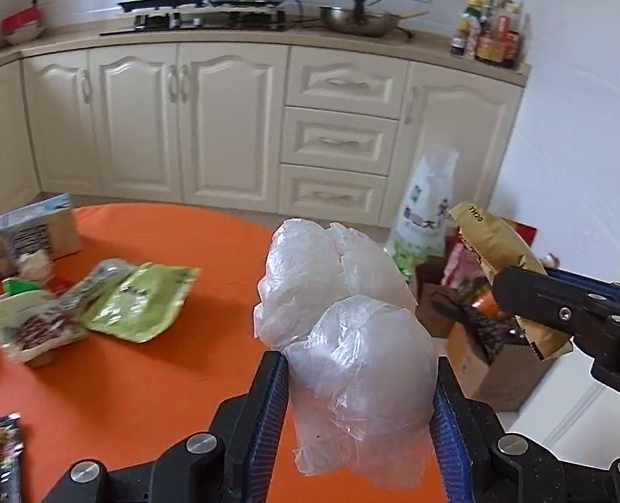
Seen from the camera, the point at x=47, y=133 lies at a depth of 165 cm.
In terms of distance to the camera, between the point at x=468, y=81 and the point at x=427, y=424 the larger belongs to the point at x=468, y=81.
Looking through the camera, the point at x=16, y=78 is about 145 cm away.
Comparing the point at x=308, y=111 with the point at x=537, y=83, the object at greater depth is the point at x=308, y=111.
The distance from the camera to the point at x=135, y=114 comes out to 158 cm.
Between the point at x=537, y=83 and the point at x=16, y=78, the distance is 213 cm.
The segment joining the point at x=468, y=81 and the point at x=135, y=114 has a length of 131 cm.
